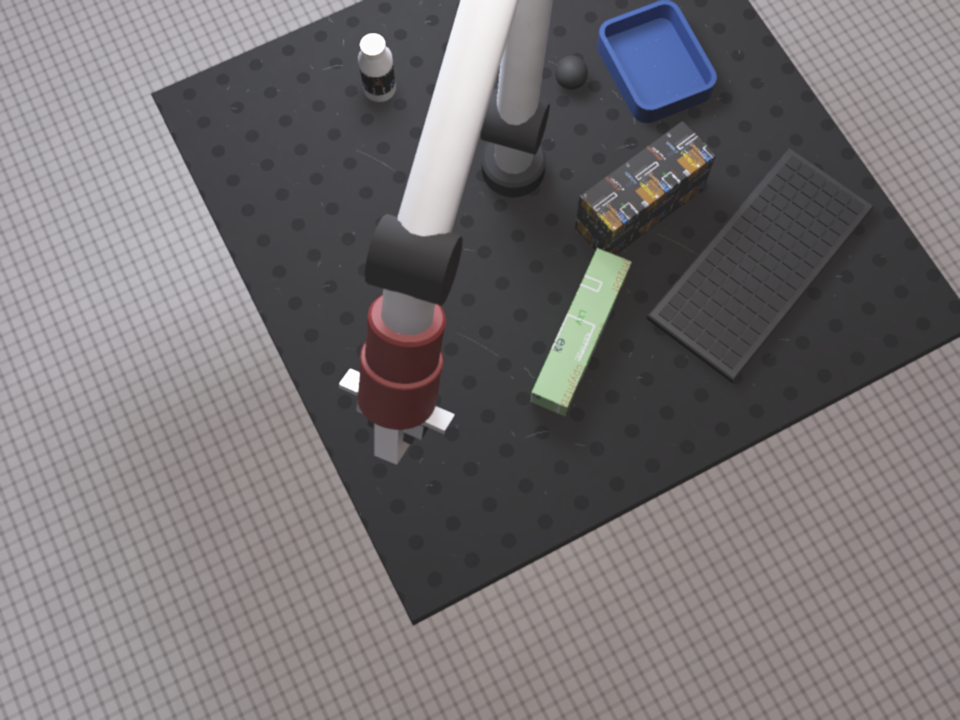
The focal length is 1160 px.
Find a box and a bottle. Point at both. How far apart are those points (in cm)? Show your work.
Box: pixel (580, 332), depth ≈ 138.7 cm
Bottle: pixel (376, 68), depth ≈ 146.5 cm
Gap in the image plane ≈ 41.8 cm
Depth gap = 146.5 - 138.7 = 7.8 cm
Straight-line distance = sqrt(gap in the image plane^2 + depth gap^2) = sqrt(41.8^2 + 7.8^2) = 42.5 cm
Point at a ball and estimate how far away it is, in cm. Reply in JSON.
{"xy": [571, 72], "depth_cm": 150.1}
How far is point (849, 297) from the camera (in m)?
1.440
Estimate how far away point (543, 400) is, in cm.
137.2
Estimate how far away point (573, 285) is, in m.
1.448
